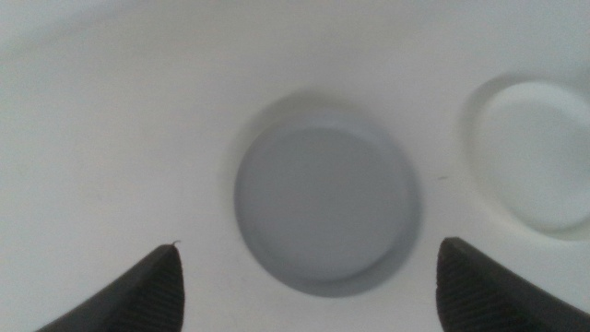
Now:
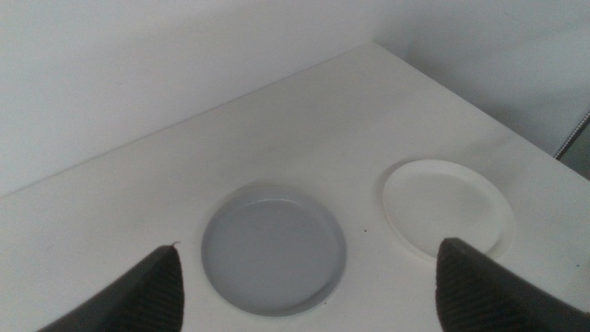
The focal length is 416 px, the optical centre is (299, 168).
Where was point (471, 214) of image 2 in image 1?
[575, 165]
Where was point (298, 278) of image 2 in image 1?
[354, 239]
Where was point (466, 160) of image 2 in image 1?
[573, 87]
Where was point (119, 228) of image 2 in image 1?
[118, 148]
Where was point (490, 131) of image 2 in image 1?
out of view
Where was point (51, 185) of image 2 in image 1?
[19, 75]
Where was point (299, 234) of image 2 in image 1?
[356, 177]
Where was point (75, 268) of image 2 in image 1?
[62, 203]
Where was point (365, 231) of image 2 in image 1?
[441, 178]
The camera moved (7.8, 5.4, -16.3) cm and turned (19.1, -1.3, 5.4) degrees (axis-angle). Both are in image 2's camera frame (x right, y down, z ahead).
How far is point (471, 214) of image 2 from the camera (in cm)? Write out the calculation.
Same point in image 1: (575, 165)
Lens distortion: small
With the camera's turn undone = (575, 165) rotated by (-19.1, 1.3, -5.4) degrees = (607, 281)
Parallax in x = 607 - 471 = 136 px
Pixels from centre = 607 - 299 = 308 px
Depth = (focal length * move right - pixels from centre * move ahead) / parallax = (416 * 7.8 - 308 * (-16.3)) / 136 = (3244.8 - (-5020.4)) / 136 = 8265.2 / 136 = 60.8 cm
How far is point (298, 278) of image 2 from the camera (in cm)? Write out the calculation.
Same point in image 1: (354, 239)
Lens distortion: small
With the camera's turn undone = (354, 239) rotated by (-19.1, 1.3, -5.4) degrees = (385, 390)
Parallax in y = 390 - 278 = 112 px
Pixels from centre = 390 - 168 = 222 px
Depth = (focal length * move down - pixels from centre * move ahead) / parallax = (416 * 5.4 - 222 * (-16.3)) / 112 = (2246.4 - (-3618.6)) / 112 = 5865 / 112 = 52.4 cm
